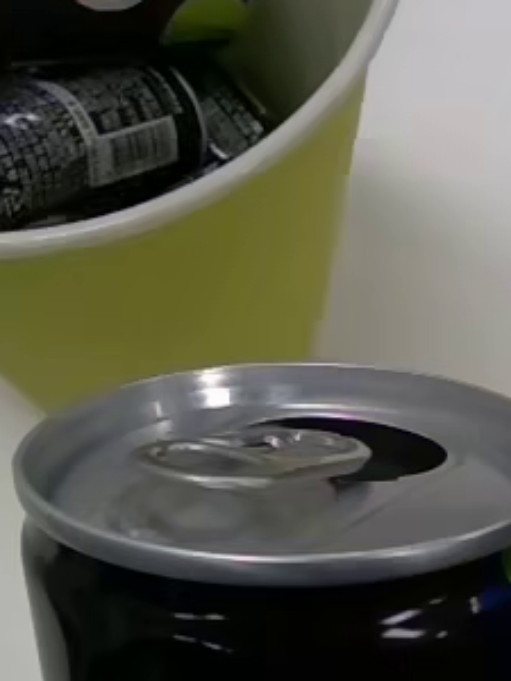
Prompt: For this image, is the green bin near (119, 282) less than 180 mm away from the camera?
(A) Yes
(B) No
Response: B

Prompt: Could you figure out which of pixel (369, 332) and pixel (80, 130) is farther away?
(A) pixel (369, 332)
(B) pixel (80, 130)
Response: A

Prompt: From where this photo was taken, how far away is pixel (362, 164)?
(A) 242 mm
(B) 119 mm
(C) 489 mm
(D) 59 mm
Response: C

Prompt: Depth to pixel (391, 123), please.
(A) 499 mm
(B) 1079 mm
Response: A

Prompt: Which of pixel (3, 648) or pixel (493, 244) is the shorter distance from the camera?
(A) pixel (3, 648)
(B) pixel (493, 244)
Response: A

Prompt: Next, the distance between the green bin near (119, 282) and pixel (493, 244).
(A) 267 mm
(B) 523 mm
Response: A

Prompt: How far into the scene is pixel (21, 325), counting from the camera?
(A) 1699 mm
(B) 498 mm
(C) 920 mm
(D) 270 mm
Response: D

Prompt: How much is the distance from pixel (80, 130) to pixel (369, 332)?
(A) 108 mm
(B) 189 mm
(C) 332 mm
(D) 61 mm
Response: B

